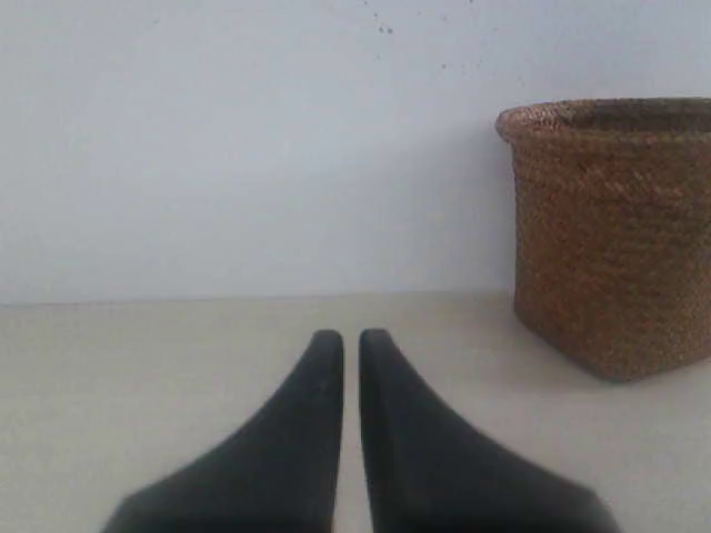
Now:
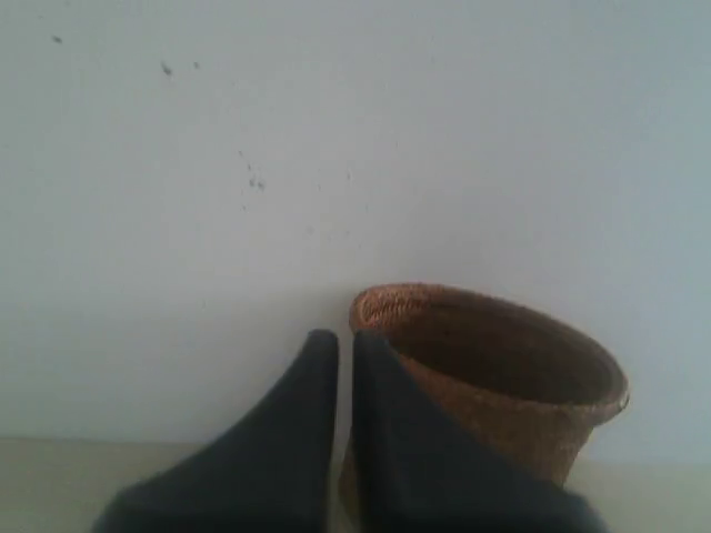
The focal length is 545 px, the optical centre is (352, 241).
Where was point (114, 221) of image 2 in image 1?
[265, 83]
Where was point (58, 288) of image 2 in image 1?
[232, 151]
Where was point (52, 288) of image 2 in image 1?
[228, 152]
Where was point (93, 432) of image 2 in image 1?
[283, 276]
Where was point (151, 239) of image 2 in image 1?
[297, 94]
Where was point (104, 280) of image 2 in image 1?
[267, 139]
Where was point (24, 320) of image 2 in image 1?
[213, 183]
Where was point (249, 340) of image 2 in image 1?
[397, 177]
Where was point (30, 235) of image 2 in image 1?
[203, 108]
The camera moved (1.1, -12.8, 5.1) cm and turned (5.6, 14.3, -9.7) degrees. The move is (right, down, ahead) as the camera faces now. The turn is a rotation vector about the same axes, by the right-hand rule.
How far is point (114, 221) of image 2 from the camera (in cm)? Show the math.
Match in image 1: (265, 83)
Lens distortion: small
Without the rotation = (265, 83) rotated by (-5.6, -14.3, 9.7) degrees = (147, 106)
Shift in y = 106 - 221 = -115 px
Pixels from centre = 106 - 241 = -135 px
Depth = (focal length * move down - pixels from centre * move ahead) / shift = (545 * (-12.8) - (-135) * 5.1) / (-115) = (-6976 - (-688.5)) / (-115) = -6287.5 / (-115) = 54.7 cm
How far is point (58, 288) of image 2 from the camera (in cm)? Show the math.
Match in image 1: (232, 151)
Lens distortion: small
Without the rotation = (232, 151) rotated by (-5.6, -14.3, 9.7) degrees = (96, 167)
Shift in y = 167 - 288 = -121 px
Pixels from centre = 167 - 241 = -74 px
Depth = (focal length * move down - pixels from centre * move ahead) / shift = (545 * (-12.8) - (-74) * 5.1) / (-121) = (-6976 - (-377.4)) / (-121) = -6598.6 / (-121) = 54.5 cm
